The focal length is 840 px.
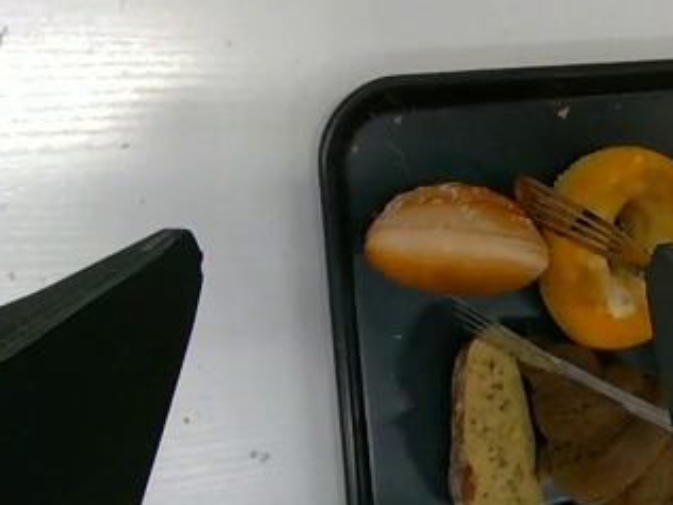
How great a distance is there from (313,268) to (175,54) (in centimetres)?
11.3

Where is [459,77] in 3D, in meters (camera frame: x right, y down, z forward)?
(0.055, -0.079, 0.367)

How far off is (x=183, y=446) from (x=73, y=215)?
113 mm

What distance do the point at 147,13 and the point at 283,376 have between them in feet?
0.562

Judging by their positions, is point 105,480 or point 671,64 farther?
point 671,64

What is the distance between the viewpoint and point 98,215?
0.368 m

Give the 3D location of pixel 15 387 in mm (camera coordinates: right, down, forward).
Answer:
(-34, 14, 96)

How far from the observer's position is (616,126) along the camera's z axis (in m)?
0.408

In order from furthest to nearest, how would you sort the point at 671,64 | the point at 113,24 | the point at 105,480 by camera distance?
the point at 671,64, the point at 113,24, the point at 105,480

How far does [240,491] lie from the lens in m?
0.400

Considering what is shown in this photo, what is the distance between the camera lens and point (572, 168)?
15.24 inches

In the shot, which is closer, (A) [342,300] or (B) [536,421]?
(A) [342,300]

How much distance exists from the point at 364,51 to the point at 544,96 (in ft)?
0.300

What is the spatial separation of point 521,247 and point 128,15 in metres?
0.194

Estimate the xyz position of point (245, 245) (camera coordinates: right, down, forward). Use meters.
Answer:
(-0.039, -0.004, 0.382)

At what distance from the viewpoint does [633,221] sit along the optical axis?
0.395m

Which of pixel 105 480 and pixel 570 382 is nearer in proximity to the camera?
pixel 105 480

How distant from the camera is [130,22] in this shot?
0.358 meters

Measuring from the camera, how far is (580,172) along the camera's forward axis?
379 mm

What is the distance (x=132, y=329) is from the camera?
0.419 ft

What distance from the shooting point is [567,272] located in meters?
0.380

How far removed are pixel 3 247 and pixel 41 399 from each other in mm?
281

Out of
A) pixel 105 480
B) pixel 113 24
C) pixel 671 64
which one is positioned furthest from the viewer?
pixel 671 64
